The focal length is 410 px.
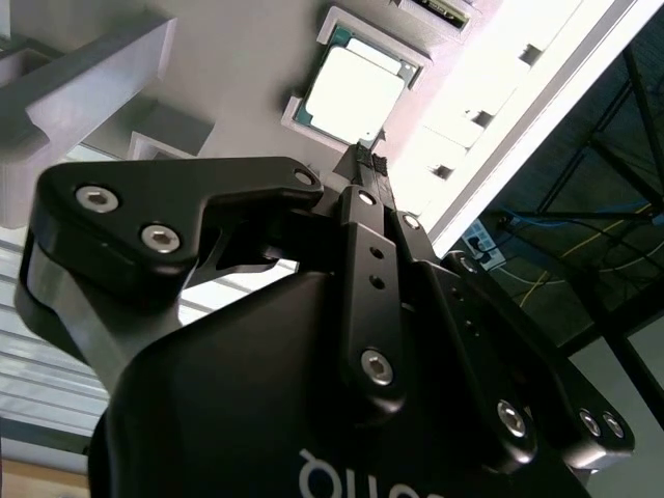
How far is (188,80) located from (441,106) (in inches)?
5.63

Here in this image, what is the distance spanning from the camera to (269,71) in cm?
22.0

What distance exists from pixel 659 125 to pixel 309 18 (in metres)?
1.253

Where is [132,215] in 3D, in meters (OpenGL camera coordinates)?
(-0.036, 0.006, -0.075)

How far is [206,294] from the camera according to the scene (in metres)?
0.339

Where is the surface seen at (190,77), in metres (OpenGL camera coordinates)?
(-0.076, 0.093, -0.223)

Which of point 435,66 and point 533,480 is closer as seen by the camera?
point 533,480

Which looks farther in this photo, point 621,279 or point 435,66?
point 621,279

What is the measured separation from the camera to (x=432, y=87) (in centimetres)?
22.5

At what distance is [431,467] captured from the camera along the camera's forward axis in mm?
69

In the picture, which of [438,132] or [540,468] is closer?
[540,468]

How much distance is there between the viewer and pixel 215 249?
0.354ft

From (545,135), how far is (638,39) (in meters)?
1.001

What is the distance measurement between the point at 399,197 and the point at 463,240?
111.7 centimetres

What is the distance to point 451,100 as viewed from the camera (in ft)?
0.772

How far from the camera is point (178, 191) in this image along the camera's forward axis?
8.8 cm

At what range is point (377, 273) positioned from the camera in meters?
0.095

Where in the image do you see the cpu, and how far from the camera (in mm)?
[353,95], 213 mm
